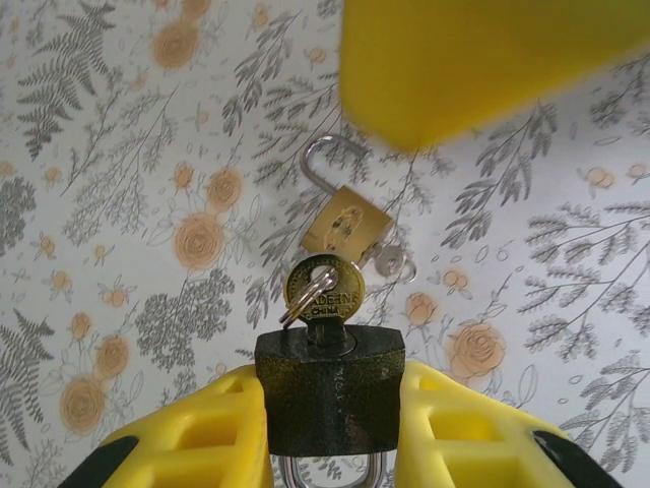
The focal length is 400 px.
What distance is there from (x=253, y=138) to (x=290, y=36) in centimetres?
8.5

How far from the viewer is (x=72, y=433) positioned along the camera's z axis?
28.5cm

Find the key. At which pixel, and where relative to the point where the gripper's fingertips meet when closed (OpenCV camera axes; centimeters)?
(328, 294), offset (-0.2, -2.3, -0.6)

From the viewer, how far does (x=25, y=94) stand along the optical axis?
0.368m

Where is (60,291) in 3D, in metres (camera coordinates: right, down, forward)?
(-0.214, 0.037, 0.313)

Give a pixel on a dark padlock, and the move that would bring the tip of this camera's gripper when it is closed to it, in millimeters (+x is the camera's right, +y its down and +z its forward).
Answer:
(330, 397), offset (-1, -3, -13)

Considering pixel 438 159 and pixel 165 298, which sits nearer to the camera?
pixel 438 159

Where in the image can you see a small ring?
[413, 271]

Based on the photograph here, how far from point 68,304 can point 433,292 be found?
27.7 cm

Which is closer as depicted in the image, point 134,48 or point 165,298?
point 165,298

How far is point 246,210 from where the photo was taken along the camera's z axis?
28.1cm

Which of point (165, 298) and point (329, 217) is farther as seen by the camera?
point (165, 298)

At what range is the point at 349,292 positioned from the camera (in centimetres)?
8.8

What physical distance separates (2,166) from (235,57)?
242 mm

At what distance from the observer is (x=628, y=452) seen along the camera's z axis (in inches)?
7.74

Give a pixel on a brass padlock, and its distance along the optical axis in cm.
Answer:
[345,219], 24.1 cm

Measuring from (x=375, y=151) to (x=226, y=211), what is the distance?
11.3cm

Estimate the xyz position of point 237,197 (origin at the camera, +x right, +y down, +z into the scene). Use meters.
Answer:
(-0.066, -0.034, 0.285)

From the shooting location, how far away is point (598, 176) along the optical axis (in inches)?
8.81

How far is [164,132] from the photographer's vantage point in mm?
314

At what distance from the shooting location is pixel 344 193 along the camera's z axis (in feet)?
0.809
